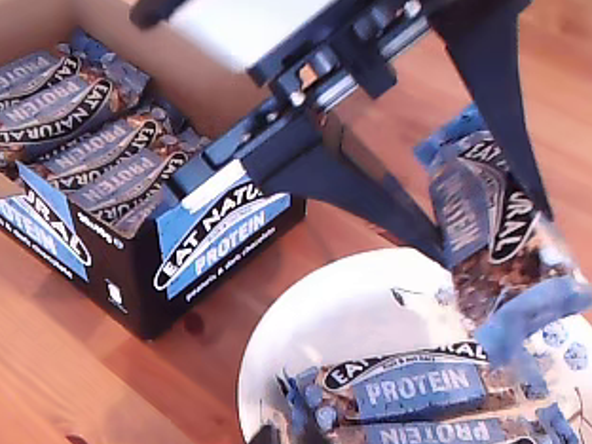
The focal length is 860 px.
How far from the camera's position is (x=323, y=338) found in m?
0.477

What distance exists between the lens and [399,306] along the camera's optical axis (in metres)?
0.496

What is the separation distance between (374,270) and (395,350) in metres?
0.048

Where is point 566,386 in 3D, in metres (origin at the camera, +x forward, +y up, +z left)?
(0.454, -0.087, -0.143)

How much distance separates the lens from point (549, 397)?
45.6 centimetres

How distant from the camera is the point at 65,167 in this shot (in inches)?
22.27

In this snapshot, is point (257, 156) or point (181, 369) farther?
point (181, 369)

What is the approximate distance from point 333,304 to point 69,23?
311 mm

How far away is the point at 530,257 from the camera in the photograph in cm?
27.3

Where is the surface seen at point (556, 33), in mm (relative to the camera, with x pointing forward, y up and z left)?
(723, 154, -214)

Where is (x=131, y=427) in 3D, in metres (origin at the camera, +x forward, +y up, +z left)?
(0.453, -0.110, 0.088)

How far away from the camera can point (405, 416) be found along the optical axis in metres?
0.432

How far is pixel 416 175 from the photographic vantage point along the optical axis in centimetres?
59.8

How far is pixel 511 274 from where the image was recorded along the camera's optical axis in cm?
27.4

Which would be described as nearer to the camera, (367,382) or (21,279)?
(367,382)

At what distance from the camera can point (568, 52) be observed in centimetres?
70.5

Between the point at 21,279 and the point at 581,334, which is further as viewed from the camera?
the point at 21,279

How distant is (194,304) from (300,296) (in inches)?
2.74

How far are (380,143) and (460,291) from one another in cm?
34.3

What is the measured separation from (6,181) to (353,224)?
0.716 feet

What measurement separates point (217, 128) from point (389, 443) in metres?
0.263

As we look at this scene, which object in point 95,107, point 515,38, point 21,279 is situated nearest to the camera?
point 515,38

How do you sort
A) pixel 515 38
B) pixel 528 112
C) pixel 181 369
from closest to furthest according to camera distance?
1. pixel 515 38
2. pixel 181 369
3. pixel 528 112
